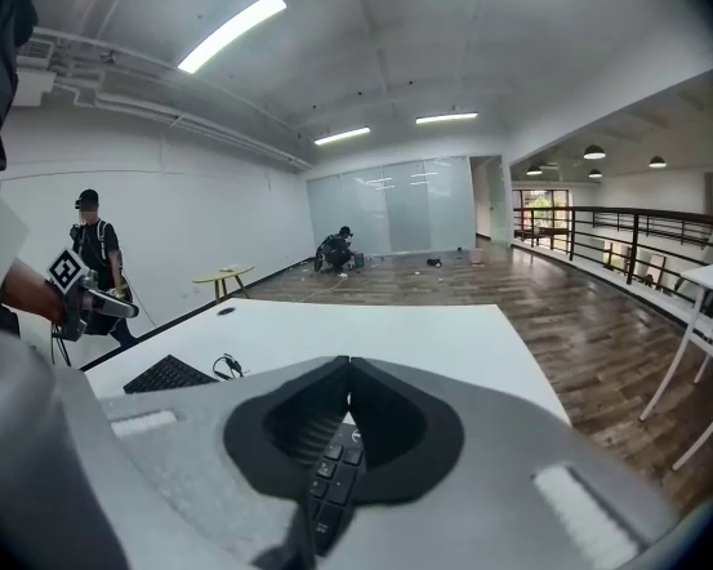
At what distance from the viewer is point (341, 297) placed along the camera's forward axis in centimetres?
260.4

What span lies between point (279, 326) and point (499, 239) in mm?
5556

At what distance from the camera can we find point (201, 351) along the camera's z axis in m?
0.379

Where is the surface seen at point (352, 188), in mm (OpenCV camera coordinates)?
(-90, -2391, 4547)

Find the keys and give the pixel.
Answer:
(328, 471)

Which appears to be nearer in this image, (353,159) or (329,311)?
(329,311)

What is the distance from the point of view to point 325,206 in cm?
485.4

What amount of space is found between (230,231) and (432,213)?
13.936 ft

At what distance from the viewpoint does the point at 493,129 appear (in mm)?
3246

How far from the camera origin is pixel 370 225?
15.459 ft

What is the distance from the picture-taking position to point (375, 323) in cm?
43.4

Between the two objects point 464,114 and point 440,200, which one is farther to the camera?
point 440,200

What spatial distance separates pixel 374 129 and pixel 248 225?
370.9 cm

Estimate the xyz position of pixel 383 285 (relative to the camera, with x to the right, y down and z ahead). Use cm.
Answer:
(39.2, 1.2, 282.8)

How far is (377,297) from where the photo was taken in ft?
8.084

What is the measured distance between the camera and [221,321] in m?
0.515

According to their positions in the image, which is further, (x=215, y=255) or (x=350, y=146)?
(x=350, y=146)

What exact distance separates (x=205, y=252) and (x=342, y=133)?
3.265 m
